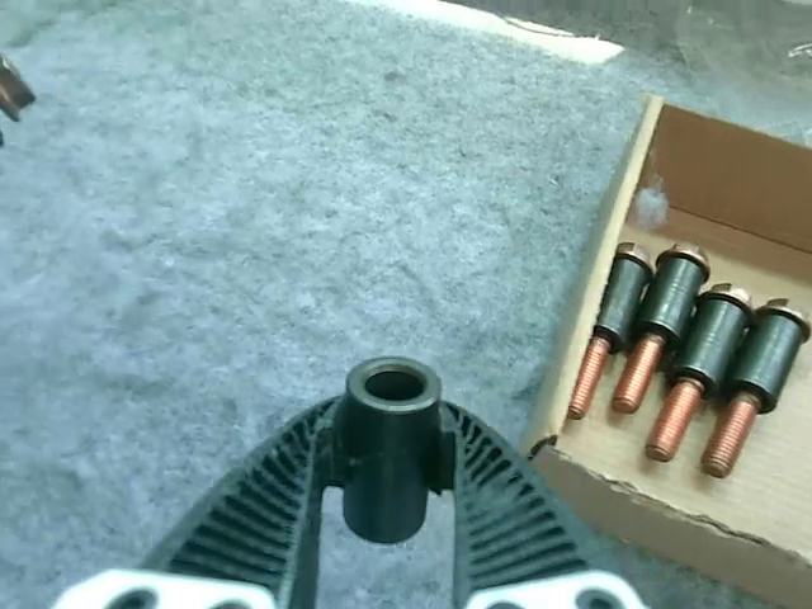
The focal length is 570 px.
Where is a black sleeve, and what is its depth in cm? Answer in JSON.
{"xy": [391, 438], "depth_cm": 10.9}
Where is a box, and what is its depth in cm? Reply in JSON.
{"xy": [736, 166], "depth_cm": 23.1}
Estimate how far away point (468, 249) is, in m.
0.240
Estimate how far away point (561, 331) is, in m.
0.207
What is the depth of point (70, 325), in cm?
20.9
